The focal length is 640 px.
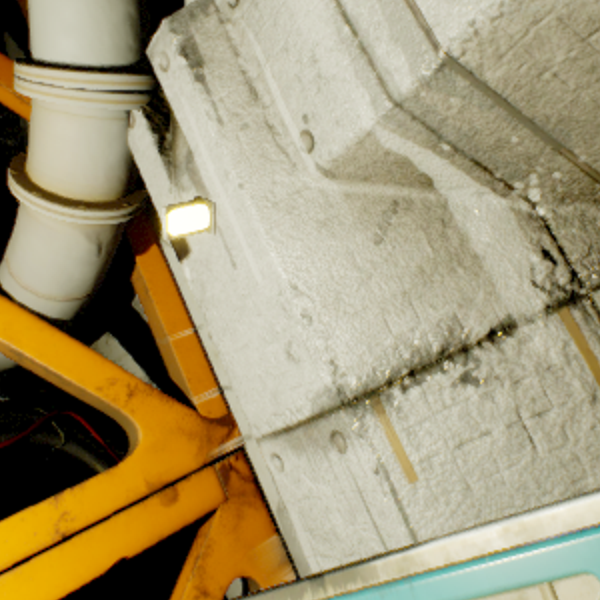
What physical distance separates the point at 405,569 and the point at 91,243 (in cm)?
196

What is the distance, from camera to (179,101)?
241cm

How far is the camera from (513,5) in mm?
1481

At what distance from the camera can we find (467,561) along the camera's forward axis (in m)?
1.73

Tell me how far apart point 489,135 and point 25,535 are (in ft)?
8.22

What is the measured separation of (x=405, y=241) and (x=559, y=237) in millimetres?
474

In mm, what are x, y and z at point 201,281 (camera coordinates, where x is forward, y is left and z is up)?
(2637, 406, 92)

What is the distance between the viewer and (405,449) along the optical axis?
2110 mm

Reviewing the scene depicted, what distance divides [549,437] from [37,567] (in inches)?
85.7

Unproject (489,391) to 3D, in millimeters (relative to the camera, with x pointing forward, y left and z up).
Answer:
(2037, -587, -269)

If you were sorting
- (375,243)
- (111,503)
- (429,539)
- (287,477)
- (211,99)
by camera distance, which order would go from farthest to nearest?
1. (111,503)
2. (287,477)
3. (211,99)
4. (375,243)
5. (429,539)

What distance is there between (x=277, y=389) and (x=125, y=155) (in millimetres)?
1267

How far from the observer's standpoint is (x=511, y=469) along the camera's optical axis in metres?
2.02

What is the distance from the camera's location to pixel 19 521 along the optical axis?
289cm

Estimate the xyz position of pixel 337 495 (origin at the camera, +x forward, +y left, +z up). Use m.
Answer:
(2.32, -0.13, -0.66)

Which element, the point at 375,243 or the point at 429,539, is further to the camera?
the point at 375,243

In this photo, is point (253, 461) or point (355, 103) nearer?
point (355, 103)

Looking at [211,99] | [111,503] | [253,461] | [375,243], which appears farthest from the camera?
[253,461]

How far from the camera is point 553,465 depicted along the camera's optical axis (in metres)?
1.99

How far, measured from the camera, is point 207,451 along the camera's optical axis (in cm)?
344

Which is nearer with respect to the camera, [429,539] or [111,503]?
[429,539]

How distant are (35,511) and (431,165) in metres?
2.27

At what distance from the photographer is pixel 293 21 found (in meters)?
2.02
